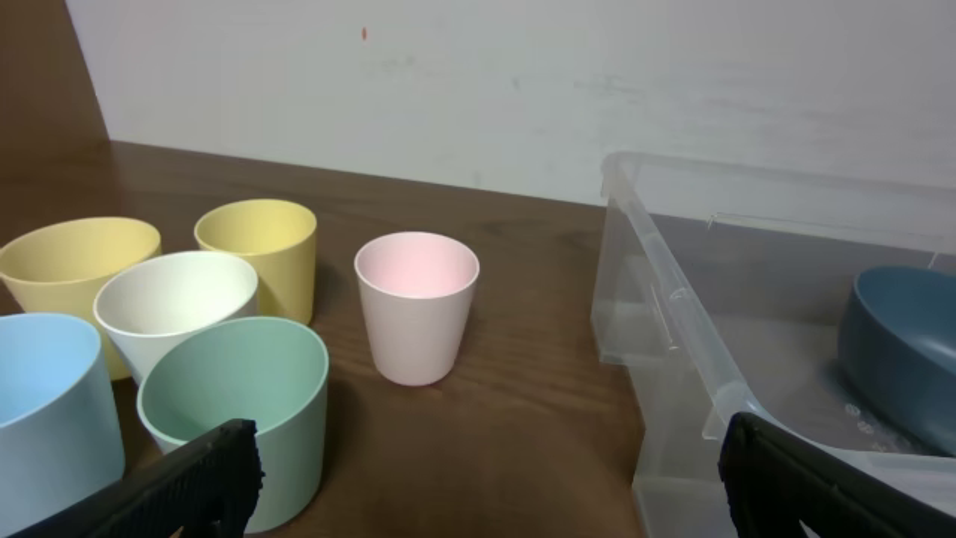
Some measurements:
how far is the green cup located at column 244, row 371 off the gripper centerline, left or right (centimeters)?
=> Left 12.4 centimetres.
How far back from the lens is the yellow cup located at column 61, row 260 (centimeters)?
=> Around 30.2 centimetres.
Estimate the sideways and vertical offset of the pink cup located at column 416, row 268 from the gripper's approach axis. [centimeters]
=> Left 4.6 centimetres, down 7.7 centimetres.
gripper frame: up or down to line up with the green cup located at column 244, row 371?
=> Down.
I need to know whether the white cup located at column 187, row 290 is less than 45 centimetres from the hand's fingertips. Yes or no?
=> Yes.
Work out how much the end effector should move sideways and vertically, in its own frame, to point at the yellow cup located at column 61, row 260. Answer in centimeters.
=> Left 26.4 centimetres, down 5.6 centimetres.
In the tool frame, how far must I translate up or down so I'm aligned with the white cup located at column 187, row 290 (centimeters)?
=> Down 6.7 centimetres.
